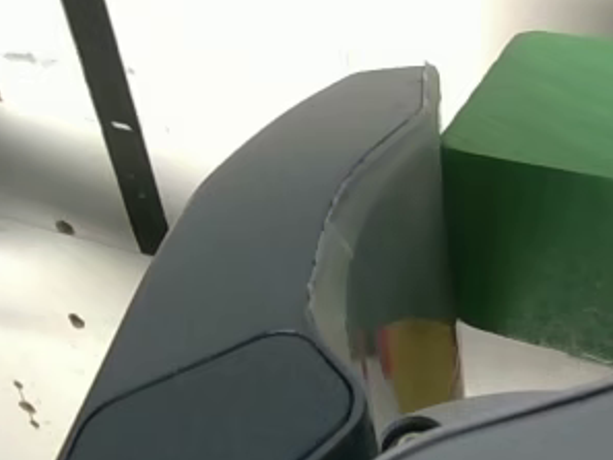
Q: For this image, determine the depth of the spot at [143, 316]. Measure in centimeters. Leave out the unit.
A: 8.5
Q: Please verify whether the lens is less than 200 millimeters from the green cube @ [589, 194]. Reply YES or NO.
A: YES
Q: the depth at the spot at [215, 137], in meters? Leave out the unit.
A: 0.305
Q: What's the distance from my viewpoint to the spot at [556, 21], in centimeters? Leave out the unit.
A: 21.4
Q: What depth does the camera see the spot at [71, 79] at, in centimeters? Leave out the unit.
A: 32.1
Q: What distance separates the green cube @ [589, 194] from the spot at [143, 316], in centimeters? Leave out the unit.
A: 5.8
